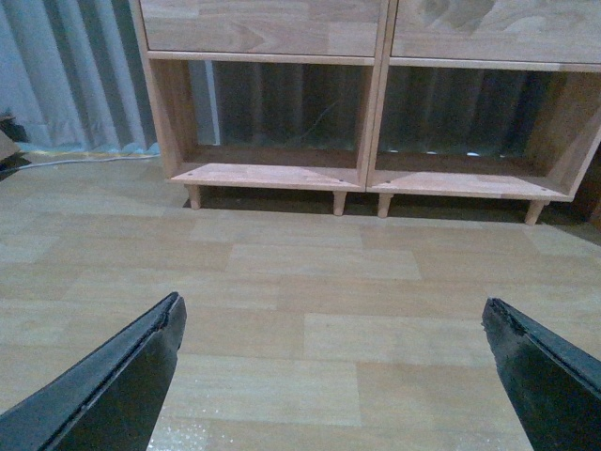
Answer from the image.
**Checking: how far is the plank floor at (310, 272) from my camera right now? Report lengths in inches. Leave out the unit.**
36.9

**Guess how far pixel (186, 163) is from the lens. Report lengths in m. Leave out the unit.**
1.246

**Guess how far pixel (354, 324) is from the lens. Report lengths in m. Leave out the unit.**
0.790

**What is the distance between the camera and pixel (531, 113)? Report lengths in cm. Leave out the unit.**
128.3

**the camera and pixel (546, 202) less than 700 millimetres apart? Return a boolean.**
false

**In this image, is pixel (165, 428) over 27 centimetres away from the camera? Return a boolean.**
true

